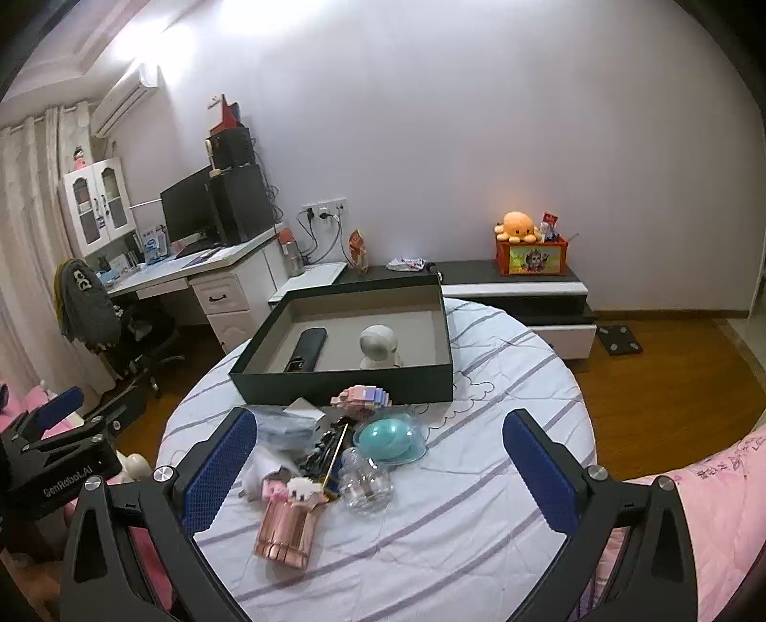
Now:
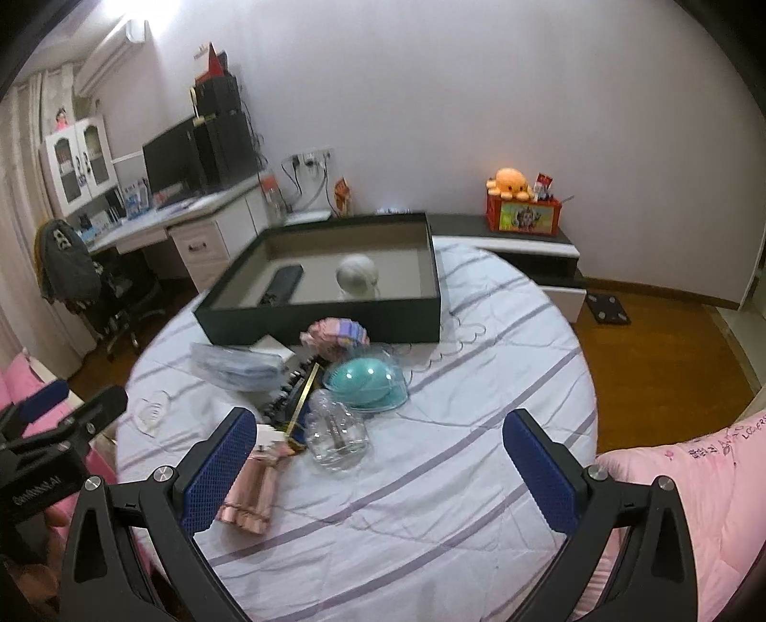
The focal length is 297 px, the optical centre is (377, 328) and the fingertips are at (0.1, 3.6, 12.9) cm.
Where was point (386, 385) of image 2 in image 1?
[407, 441]
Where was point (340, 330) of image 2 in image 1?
[366, 396]
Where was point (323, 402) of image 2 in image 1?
[353, 458]
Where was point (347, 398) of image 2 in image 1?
[374, 453]
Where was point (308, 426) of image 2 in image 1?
[340, 478]
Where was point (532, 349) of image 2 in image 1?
[535, 401]
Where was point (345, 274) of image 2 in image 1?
[367, 342]
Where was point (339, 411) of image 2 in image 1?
[367, 464]
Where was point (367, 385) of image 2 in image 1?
[391, 441]
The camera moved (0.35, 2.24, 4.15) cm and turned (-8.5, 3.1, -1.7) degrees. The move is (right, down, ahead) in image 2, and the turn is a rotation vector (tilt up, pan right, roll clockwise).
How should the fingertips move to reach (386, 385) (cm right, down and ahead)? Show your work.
Match in image 1: (407, 441)
Lens distortion: small
With the camera's turn undone = (407, 441) rotated by (8.5, -3.1, 1.7) degrees = (387, 393)
Shift in y = 393 − 385 = 8 px, too small to triangulate
Estimated depth ≈ 24.2 cm
Right of the camera ≈ 0.7 cm
Down from the camera ≈ 4.8 cm
From the fingertips = (right, down, depth) − fingertips = (0.7, 4.8, 24.2) − (0.1, 3.6, 12.9) = (0.6, 1.2, 11.3) cm
Would the fingertips close on that exact spot? no
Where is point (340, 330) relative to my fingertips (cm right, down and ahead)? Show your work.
Match in image 1: (366, 396)
Lens distortion: too large to triangulate
Estimated depth ≈ 26.0 cm
Right of the camera = (x − centre x) × depth ÷ focal length = (340 − 377) × 26.0 ÷ 297 = -3.2 cm
Down from the camera = (y − centre y) × depth ÷ focal length = (330 − 328) × 26.0 ÷ 297 = 0.2 cm
From the fingertips = (right, down, depth) − fingertips = (-3.2, 0.2, 26.0) − (0.1, 3.6, 12.9) = (-3.3, -3.4, 13.1) cm
Would the fingertips close on that exact spot? no
